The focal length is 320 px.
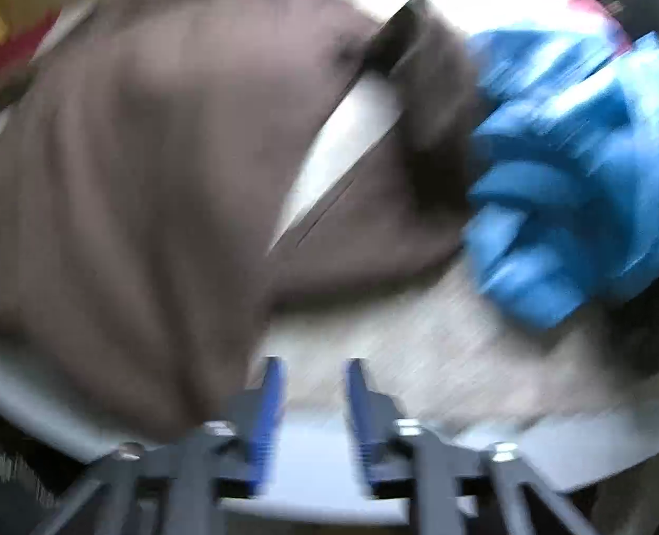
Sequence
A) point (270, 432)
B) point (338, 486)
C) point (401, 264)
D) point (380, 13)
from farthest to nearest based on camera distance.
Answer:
point (380, 13), point (401, 264), point (338, 486), point (270, 432)

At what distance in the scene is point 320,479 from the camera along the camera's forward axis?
0.144 m

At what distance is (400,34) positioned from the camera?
0.216 metres

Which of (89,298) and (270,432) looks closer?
(270,432)

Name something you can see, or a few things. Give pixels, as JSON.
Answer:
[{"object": "blue patterned cloth", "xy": [591, 169]}]

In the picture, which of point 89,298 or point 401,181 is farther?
point 401,181

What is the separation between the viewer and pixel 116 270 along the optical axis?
161 mm

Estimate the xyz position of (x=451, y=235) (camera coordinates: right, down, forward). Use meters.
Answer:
(0.077, -0.021, 0.192)

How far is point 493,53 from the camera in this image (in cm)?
19.8

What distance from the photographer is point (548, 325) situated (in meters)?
0.175

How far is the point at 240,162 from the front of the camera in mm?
194

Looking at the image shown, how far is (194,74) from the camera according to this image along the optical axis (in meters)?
0.224

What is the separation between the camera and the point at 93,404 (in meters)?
0.138

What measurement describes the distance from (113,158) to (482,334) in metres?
0.280

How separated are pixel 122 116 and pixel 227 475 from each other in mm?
271

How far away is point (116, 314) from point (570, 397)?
0.994 ft

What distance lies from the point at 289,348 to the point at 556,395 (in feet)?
0.604

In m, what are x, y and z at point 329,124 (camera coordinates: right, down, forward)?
(0.001, -0.102, 0.212)
